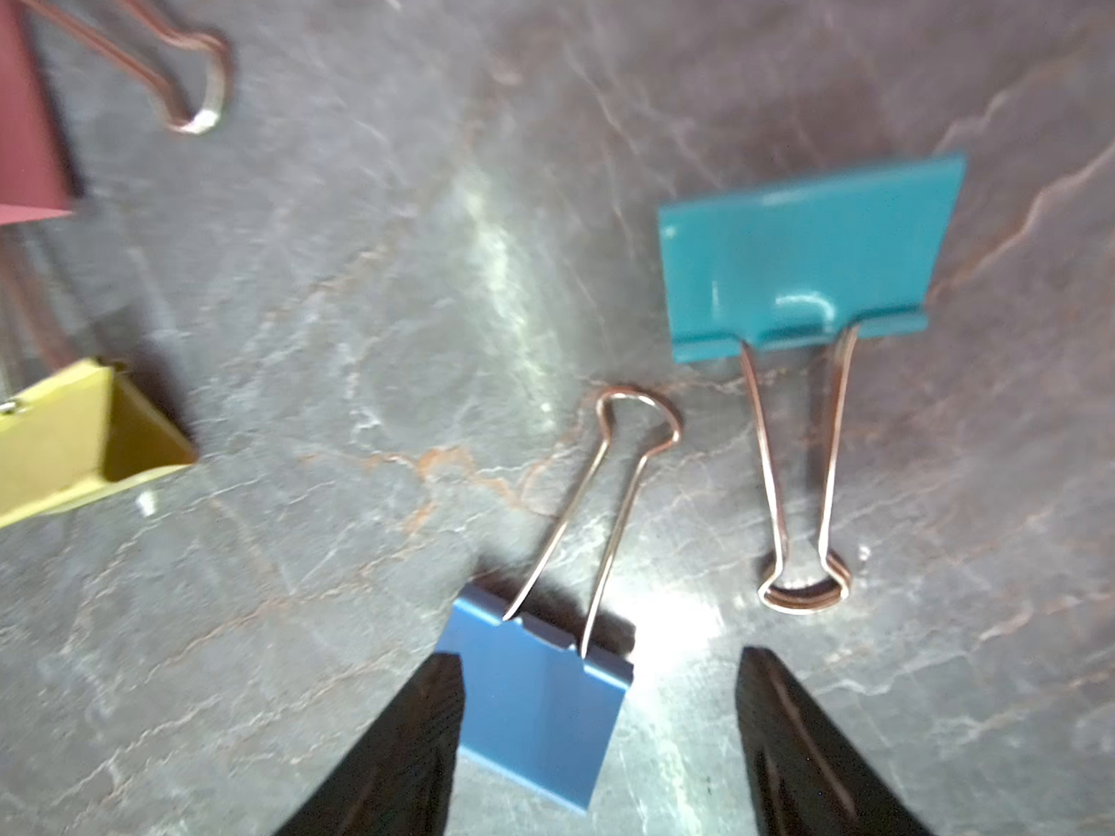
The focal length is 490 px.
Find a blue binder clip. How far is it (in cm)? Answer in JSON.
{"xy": [547, 690], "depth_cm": 12.6}
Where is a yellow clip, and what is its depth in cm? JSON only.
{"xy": [81, 441], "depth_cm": 12.3}
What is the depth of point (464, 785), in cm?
15.5
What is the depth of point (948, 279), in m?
0.104
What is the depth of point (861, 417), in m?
0.113
